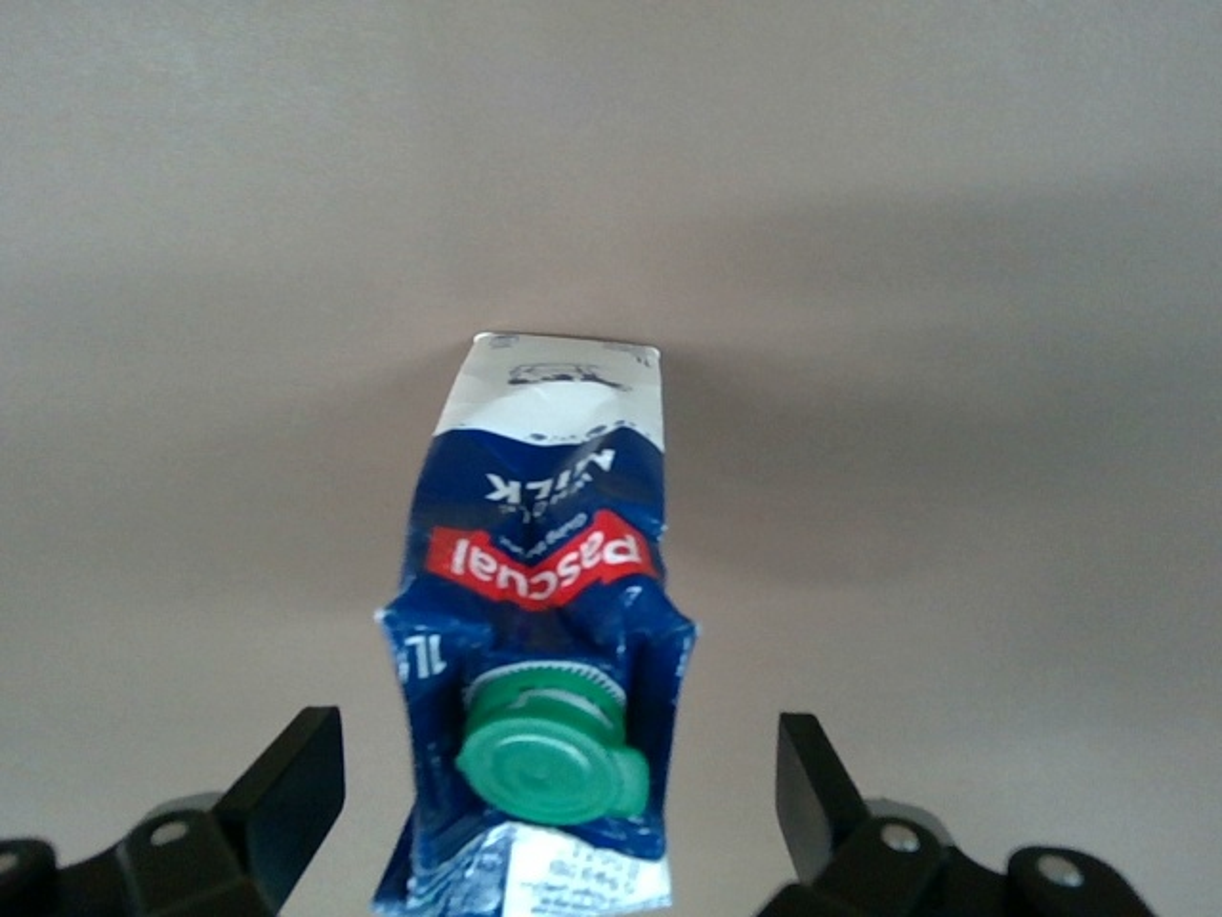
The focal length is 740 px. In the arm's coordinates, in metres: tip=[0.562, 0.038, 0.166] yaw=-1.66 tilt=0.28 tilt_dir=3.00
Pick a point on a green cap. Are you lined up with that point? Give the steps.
Green cap: pixel (545, 755)
Where the gripper would land: (567, 730)
Error right in the picture: about -0.002 m
Error up in the picture: about 0.021 m (measured parallel to the ground, though from here the point appears below the landing spot)
Picture right, in the arm's axes = (cos(yaw), sin(yaw)) = (cos(-1.66), sin(-1.66)) = (-0.089, -0.996)
Picture up, in the arm's axes = (-sin(yaw), cos(yaw)) = (0.996, -0.089)
Move = error right * picture right + error up * picture up = -0.002 * (-0.089, -0.996) + 0.021 * (0.996, -0.089) = (0.021, 0.000) m
New position = tip + move = (0.562, 0.038) + (0.021, 0.000) = (0.583, 0.038) m
Length of the move = sqrt(0.021^2 + 0.000^2) = 0.021 m
Lined up (within 0.02 m)? 0.021 >= 0.02, so no
